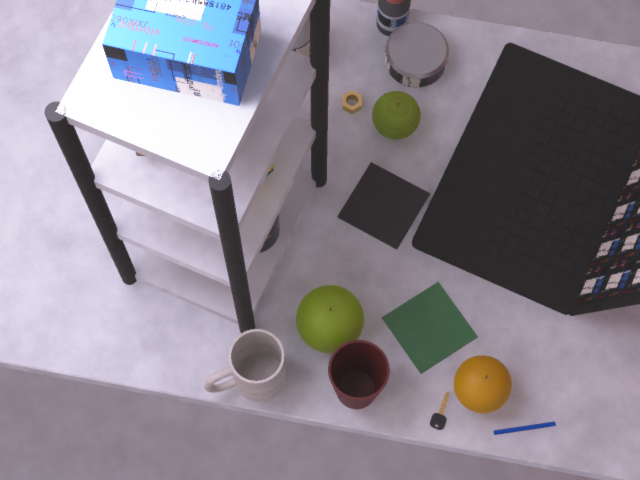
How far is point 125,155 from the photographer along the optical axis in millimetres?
1306

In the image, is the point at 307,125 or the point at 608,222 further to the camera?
the point at 608,222

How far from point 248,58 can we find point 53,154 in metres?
0.600

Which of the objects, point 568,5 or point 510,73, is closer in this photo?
point 510,73

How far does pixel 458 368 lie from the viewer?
5.015 ft

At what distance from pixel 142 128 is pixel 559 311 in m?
0.669

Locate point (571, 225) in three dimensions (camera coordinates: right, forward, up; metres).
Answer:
(0.324, 1.620, 0.019)

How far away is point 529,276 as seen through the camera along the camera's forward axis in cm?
159.7

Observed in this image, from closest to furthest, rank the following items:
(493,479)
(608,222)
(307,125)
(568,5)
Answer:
1. (307,125)
2. (608,222)
3. (493,479)
4. (568,5)

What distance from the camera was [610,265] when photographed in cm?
154.6

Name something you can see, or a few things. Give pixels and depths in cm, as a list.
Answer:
- key [440,416]: 154.5 cm
- nut [351,96]: 168.7 cm

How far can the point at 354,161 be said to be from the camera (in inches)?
65.50

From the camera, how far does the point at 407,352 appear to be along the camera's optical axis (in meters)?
1.573

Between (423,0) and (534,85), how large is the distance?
104.2cm

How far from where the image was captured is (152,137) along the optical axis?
44.96 inches

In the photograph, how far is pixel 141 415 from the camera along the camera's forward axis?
2.378 metres

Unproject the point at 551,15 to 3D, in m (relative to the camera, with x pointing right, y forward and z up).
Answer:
(0.491, 2.672, 0.476)

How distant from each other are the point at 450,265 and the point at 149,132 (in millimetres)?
585
